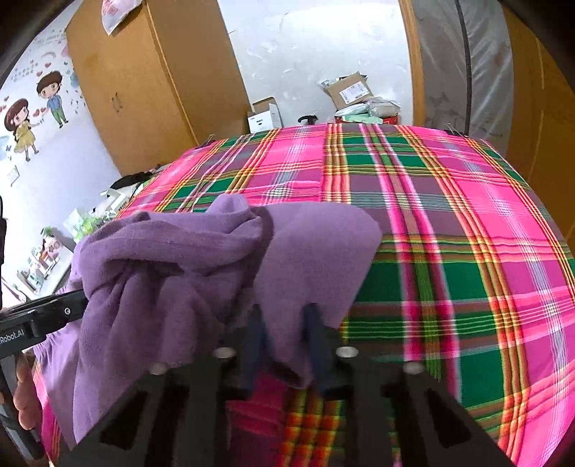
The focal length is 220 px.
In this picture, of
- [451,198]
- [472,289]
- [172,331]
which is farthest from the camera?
[451,198]

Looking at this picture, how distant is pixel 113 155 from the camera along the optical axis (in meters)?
1.005

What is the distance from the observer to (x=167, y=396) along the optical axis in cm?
5.4

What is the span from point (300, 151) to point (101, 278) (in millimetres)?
312

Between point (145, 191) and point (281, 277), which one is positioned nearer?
point (281, 277)

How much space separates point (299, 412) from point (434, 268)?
0.444 feet

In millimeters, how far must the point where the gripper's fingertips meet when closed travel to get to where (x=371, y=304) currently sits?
56

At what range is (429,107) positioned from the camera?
3.089 ft

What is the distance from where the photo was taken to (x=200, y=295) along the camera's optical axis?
11.3 centimetres

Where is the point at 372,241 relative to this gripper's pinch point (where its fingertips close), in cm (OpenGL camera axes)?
(5.4, 4.3, -0.1)

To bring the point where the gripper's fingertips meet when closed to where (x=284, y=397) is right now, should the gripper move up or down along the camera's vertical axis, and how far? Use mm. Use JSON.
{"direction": "down", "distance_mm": 47}

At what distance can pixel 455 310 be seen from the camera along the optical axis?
112 millimetres

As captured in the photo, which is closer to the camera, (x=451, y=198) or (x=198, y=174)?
(x=451, y=198)

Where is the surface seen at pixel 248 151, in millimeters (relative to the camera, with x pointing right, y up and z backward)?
(-67, 187, -374)

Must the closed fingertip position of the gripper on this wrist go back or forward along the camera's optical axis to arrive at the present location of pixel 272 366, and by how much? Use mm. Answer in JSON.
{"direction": "back", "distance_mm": 24}

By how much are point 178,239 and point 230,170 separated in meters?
0.252

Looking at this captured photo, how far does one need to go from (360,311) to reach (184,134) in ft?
3.270

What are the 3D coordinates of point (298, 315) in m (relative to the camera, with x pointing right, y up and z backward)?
(0.007, -0.032, -0.109)

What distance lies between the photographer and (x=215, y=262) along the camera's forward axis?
119mm

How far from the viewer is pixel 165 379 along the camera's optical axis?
59 millimetres

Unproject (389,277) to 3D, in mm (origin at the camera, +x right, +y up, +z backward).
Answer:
(75, -18, -144)

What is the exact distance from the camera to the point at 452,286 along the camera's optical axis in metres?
0.124

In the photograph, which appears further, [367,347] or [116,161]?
[116,161]

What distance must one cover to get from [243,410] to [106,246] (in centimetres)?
12.5

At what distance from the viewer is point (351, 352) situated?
0.246 feet

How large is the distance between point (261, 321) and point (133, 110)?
120.2 cm

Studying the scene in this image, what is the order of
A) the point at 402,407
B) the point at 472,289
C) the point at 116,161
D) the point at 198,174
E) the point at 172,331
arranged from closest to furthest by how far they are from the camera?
the point at 402,407, the point at 172,331, the point at 472,289, the point at 198,174, the point at 116,161
